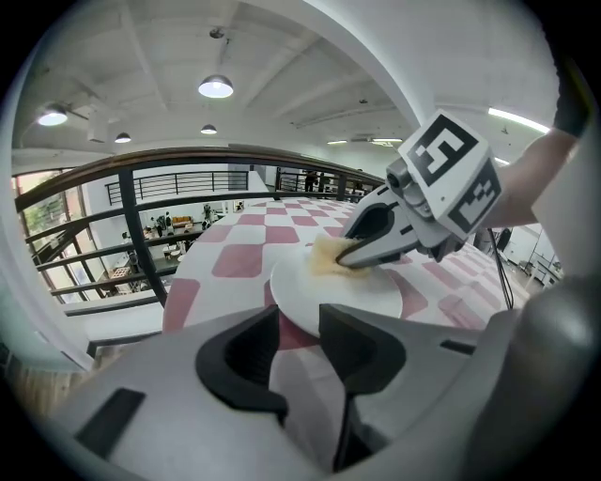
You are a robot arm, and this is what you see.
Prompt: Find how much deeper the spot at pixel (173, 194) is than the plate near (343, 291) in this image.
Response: Close to 3910 mm.

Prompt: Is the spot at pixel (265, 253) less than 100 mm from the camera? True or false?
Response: False

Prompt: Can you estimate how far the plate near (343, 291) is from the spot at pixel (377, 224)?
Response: Roughly 99 mm.

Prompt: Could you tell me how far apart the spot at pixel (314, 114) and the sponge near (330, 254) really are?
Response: They're about 5854 mm apart.

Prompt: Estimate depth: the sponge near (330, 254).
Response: Its depth is about 177 mm.

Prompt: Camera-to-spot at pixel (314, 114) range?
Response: Maybe 4041 mm.

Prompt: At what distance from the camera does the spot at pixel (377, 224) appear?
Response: Roughly 174 mm.

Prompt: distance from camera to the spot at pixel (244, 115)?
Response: Estimated at 4062 mm.

